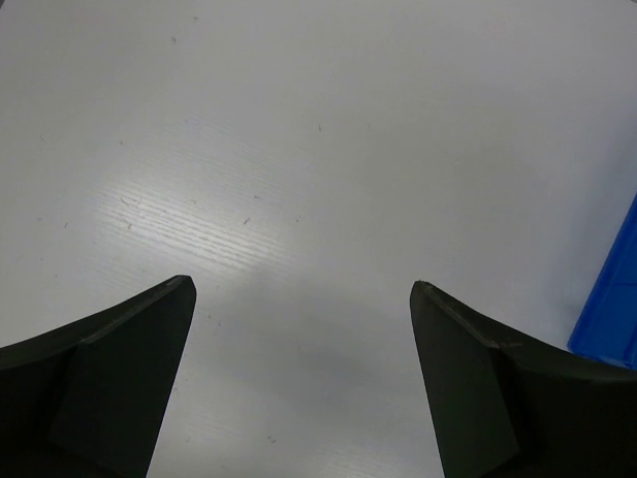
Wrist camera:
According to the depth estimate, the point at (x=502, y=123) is 0.450 metres from the camera.
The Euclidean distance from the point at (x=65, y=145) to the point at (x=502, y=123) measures 0.450 metres.
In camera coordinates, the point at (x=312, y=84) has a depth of 0.420 metres.
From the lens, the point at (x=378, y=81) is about 0.431 metres away.
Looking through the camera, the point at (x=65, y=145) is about 0.378 metres away.
